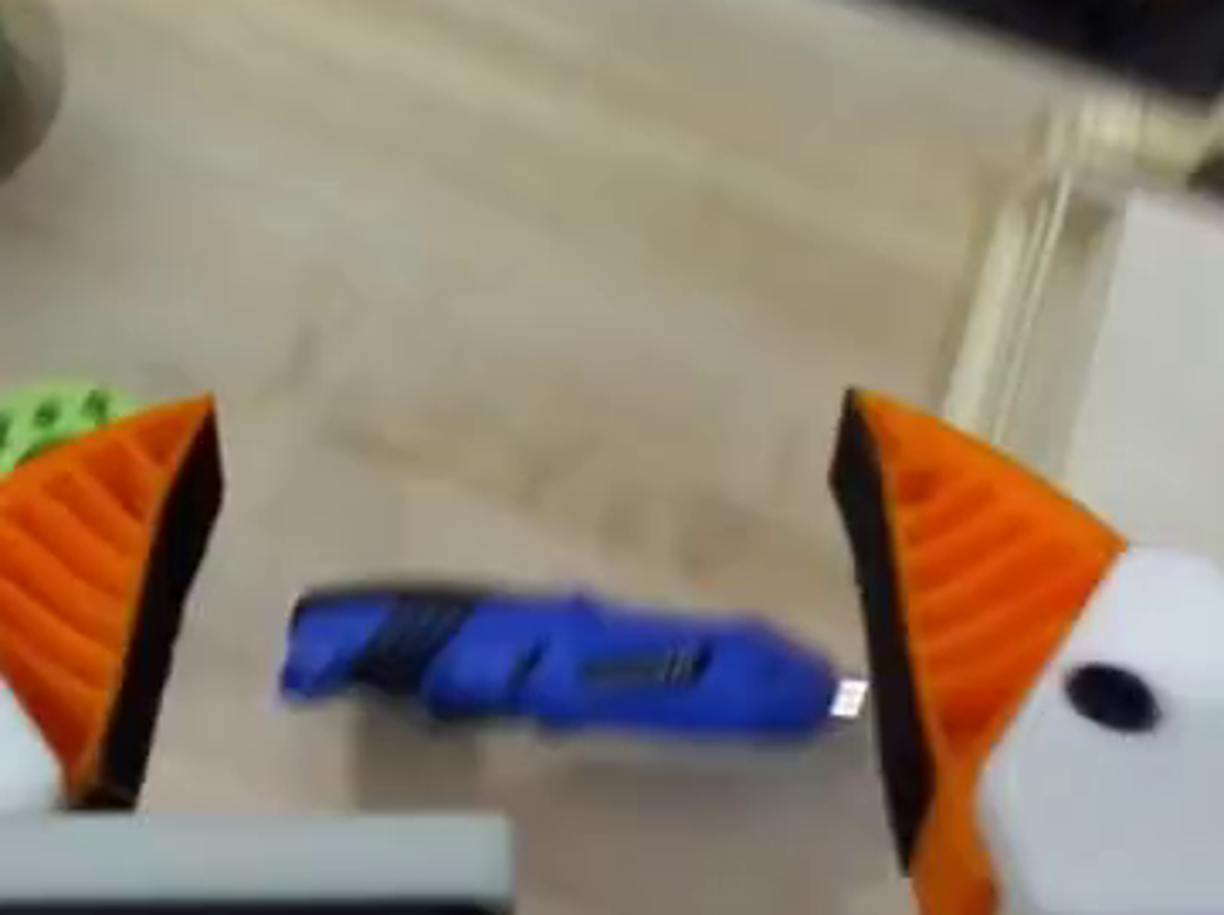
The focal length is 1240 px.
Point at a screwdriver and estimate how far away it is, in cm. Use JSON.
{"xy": [557, 665], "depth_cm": 44.6}
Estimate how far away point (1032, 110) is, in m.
0.59
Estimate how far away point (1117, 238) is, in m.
0.51
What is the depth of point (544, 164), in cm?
56.4
